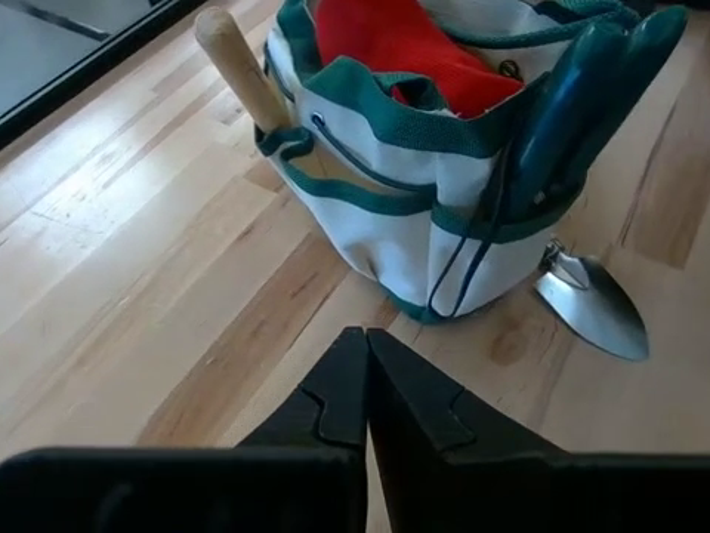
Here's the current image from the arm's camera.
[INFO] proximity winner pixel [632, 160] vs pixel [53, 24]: Pixel [632, 160].
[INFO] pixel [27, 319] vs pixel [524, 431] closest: Pixel [524, 431].
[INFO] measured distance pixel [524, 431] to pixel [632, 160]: 376 mm.
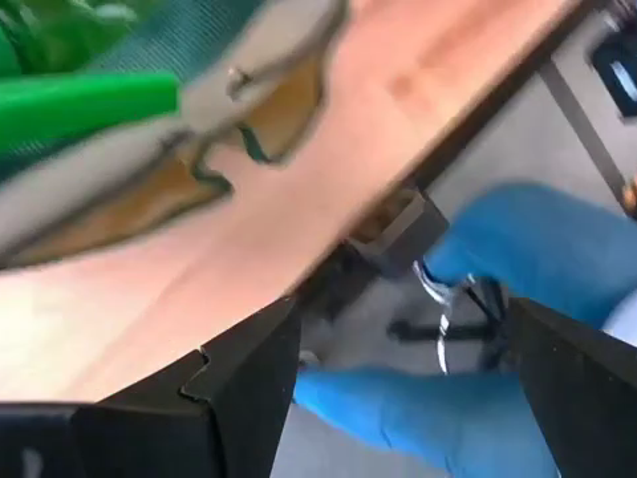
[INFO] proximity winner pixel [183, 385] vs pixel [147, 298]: Pixel [183, 385].
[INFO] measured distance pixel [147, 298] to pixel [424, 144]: 196 mm.
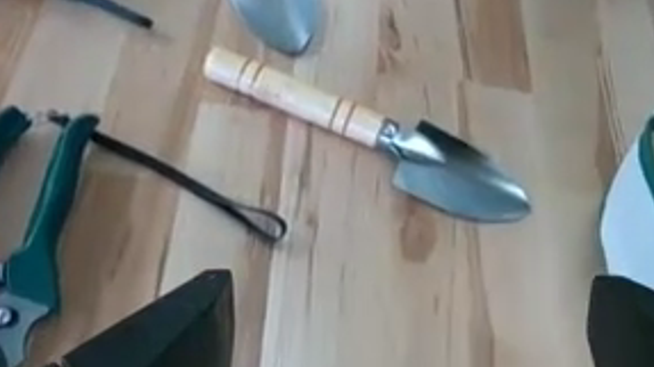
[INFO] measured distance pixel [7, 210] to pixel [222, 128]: 104 mm.
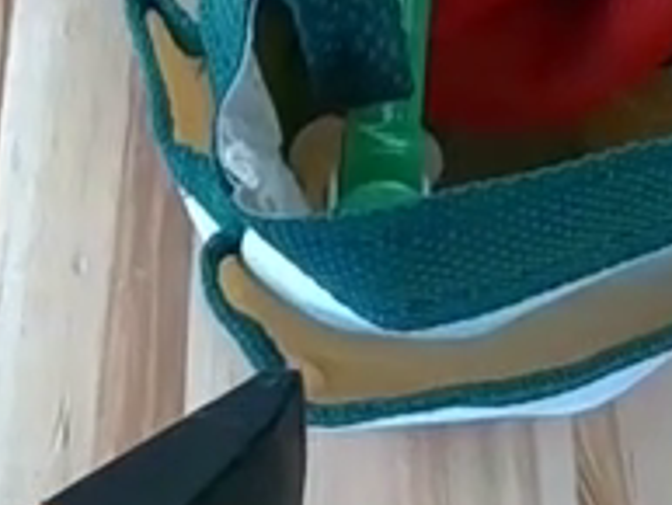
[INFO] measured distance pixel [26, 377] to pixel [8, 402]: 6 mm.
